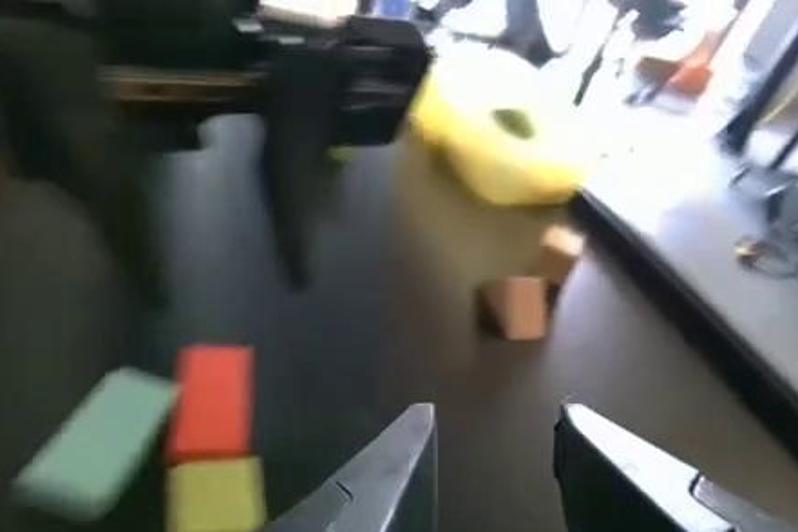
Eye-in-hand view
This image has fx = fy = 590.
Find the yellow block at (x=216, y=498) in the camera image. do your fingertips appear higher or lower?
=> Higher.
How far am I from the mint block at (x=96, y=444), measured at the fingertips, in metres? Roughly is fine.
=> 0.20 m.
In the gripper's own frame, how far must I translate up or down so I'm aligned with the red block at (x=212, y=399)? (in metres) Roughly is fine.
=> Down by 0.07 m.
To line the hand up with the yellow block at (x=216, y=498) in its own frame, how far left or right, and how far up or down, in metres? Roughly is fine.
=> Left by 0.10 m / down by 0.08 m.
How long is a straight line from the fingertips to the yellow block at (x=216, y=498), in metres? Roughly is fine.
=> 0.16 m.
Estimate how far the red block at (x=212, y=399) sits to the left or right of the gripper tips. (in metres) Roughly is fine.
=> Left by 0.12 m.
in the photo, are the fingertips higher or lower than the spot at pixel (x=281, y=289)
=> Lower.
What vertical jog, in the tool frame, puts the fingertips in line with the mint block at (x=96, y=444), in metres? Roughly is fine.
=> Down by 0.07 m.
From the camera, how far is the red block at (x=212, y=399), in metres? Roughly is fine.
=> 0.27 m.
